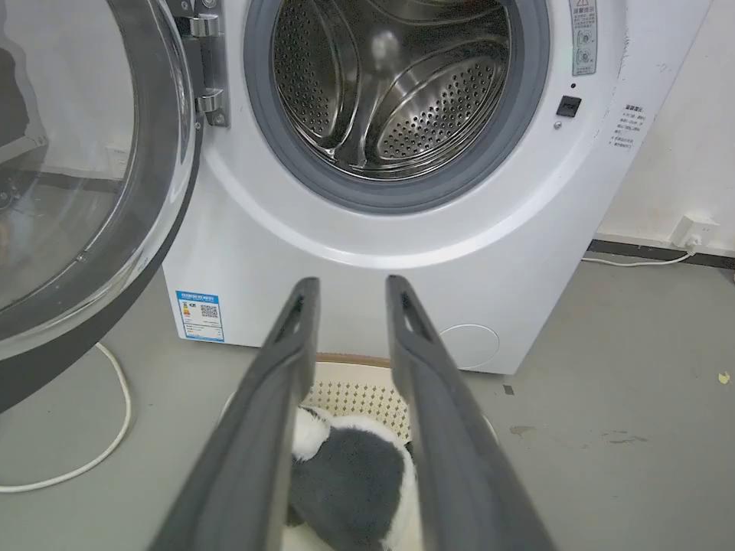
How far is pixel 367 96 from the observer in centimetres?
75.6

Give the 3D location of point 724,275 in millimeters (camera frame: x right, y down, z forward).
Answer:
(1100, 2, 1123)

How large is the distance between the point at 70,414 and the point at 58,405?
0.03 m

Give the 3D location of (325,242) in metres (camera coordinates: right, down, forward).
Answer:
(-0.063, -0.047, 0.540)

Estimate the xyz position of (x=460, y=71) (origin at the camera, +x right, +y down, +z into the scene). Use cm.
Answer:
(17.0, -37.7, 67.7)

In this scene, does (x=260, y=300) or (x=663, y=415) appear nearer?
(x=260, y=300)

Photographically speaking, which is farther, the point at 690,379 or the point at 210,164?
the point at 690,379

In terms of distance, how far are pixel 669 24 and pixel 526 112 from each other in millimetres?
154

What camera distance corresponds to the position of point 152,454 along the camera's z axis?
0.52 meters

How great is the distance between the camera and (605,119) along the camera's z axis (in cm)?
41.2

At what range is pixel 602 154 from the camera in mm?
435

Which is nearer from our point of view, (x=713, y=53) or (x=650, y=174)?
(x=713, y=53)

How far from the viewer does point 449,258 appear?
53.2cm

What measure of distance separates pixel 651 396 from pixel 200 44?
940 millimetres

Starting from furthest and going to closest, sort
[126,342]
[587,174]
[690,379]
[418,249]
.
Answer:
[690,379] > [126,342] > [418,249] > [587,174]

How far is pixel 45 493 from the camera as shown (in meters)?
0.46

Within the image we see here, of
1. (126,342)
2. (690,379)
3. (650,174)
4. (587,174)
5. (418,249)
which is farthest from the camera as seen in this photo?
(650,174)

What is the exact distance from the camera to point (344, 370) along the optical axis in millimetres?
521

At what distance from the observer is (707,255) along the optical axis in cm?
114.1

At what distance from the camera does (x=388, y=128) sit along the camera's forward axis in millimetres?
781

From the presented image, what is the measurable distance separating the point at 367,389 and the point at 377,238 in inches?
8.45

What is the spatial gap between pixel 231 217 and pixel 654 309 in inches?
40.72

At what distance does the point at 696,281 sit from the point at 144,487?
55.94 inches
